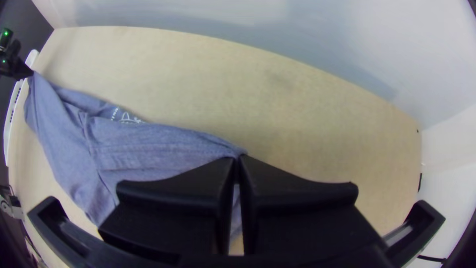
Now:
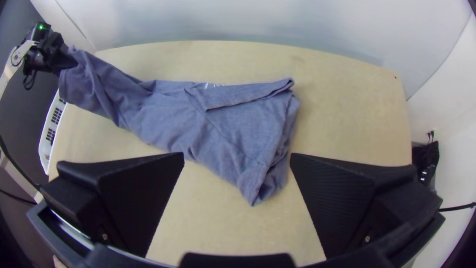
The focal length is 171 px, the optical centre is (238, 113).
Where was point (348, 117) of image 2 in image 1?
hidden
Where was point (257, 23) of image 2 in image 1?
[228, 6]
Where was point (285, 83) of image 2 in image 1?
[226, 159]
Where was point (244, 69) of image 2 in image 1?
[175, 90]
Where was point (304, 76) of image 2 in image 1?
[281, 121]
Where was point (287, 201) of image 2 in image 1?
out of view
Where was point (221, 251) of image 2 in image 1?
out of view
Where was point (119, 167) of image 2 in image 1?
on the gripper
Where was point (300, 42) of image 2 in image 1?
[290, 44]
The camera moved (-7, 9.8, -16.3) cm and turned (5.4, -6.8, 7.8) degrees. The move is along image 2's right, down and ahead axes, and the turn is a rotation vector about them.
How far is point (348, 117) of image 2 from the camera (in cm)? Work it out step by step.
Match in image 1: hidden, so can't triangulate
Depth ≈ 29.0 cm
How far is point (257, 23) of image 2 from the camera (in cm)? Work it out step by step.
Match in image 1: (228, 6)
Lens distortion: too large to triangulate
Depth ≈ 47.7 cm
